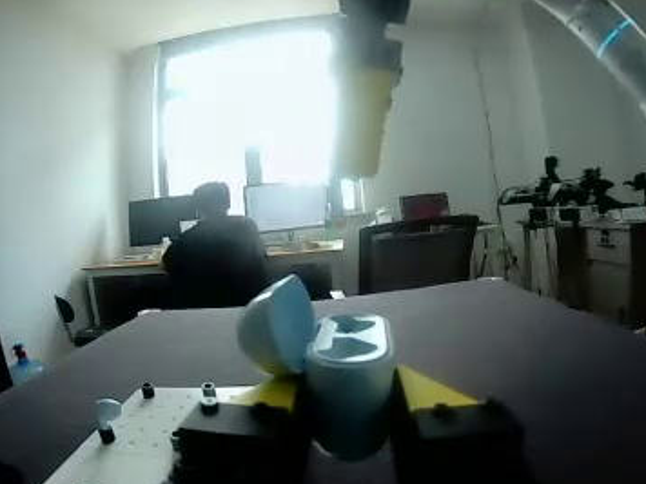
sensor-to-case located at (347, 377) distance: 4 inches
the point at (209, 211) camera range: 69 inches
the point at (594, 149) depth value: 91 inches
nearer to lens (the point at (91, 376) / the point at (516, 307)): the point at (91, 376)
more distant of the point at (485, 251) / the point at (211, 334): the point at (485, 251)
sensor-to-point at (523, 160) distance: 104 inches
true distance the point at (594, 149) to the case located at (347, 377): 122 inches
